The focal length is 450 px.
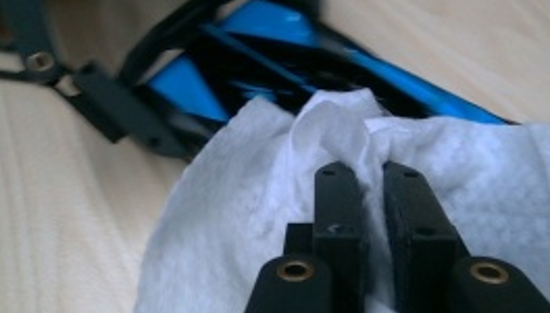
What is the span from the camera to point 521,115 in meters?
0.154

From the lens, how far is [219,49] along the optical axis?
15.3 centimetres

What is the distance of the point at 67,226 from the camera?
6.26 inches

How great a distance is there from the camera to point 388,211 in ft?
0.279

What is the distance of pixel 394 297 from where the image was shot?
7.9cm

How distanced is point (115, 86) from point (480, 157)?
10.3 centimetres

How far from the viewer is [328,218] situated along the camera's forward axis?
7.5cm

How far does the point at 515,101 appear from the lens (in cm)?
15.8

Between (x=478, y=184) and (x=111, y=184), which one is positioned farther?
(x=111, y=184)

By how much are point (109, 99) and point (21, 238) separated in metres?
0.060

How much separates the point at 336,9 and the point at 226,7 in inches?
2.30

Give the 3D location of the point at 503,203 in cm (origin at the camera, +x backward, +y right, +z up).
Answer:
(-9.3, 4.9, -1.0)

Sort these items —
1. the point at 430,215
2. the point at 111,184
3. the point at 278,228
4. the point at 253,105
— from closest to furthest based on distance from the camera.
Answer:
the point at 430,215
the point at 278,228
the point at 253,105
the point at 111,184

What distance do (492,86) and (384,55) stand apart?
0.142ft

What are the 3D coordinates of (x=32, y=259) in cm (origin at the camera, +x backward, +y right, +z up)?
(-15.4, -7.8, -3.4)

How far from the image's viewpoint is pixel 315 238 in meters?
0.071
